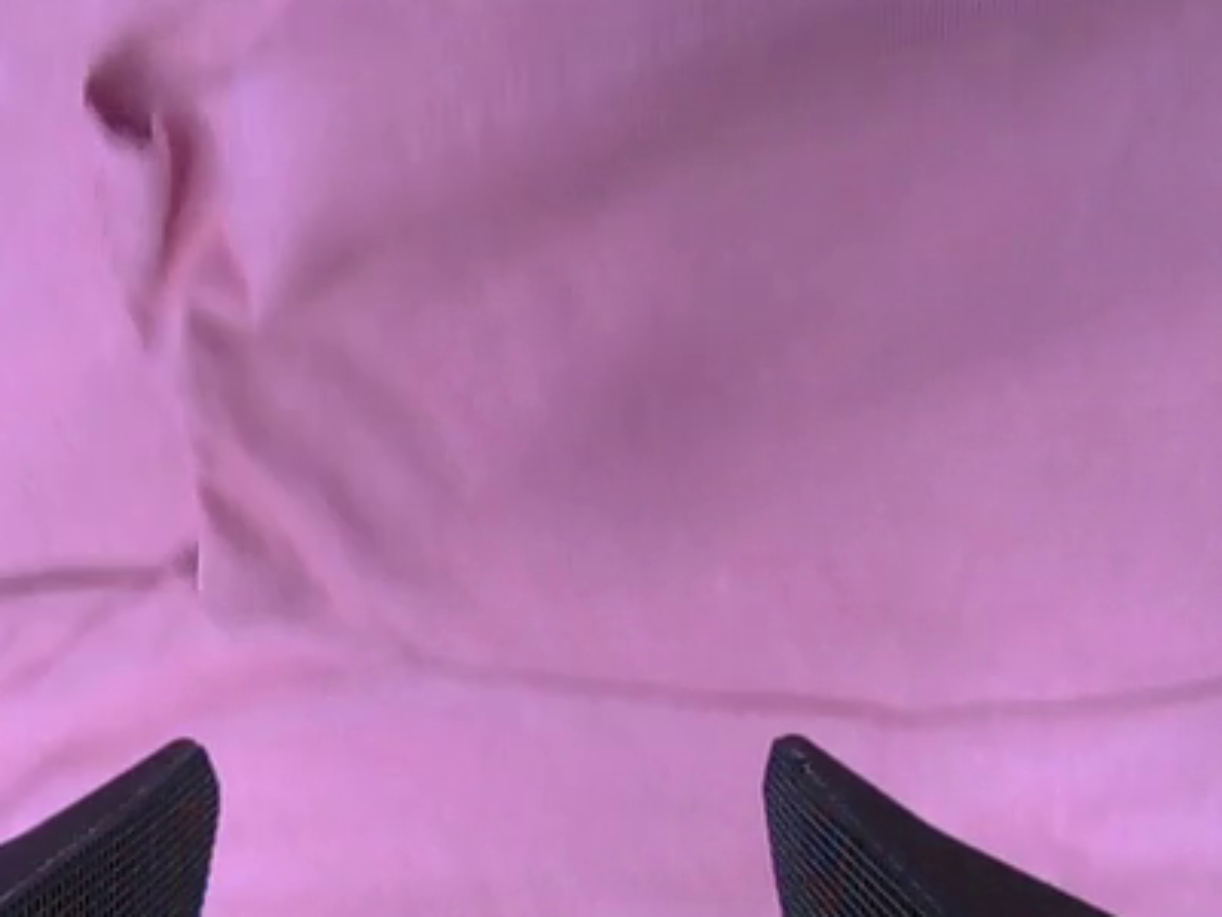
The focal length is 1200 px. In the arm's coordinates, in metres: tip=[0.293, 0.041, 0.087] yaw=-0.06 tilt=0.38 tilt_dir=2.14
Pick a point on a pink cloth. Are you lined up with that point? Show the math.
Pink cloth: at (661, 319)
Where the gripper would land: (592, 497)
Offset right in the picture ≈ 0.011 m
Offset up in the picture ≈ 0.033 m
Picture right, in the arm's axes = (cos(yaw), sin(yaw)) = (cos(-0.06), sin(-0.06)) = (0.998, -0.060)
Picture up, in the arm's axes = (-sin(yaw), cos(yaw)) = (0.060, 0.998)
Move = offset right × picture right + offset up × picture up = 0.011 × (0.998, -0.060) + 0.033 × (0.060, 0.998) = (0.013, 0.032) m
Goal = tip + move = (0.293, 0.041) + (0.013, 0.032) = (0.306, 0.073) m
Length of the move = √(0.013² + 0.032²) = 0.035 m
Lined up (within 0.02 m)? 0.035 ≥ 0.02, so no
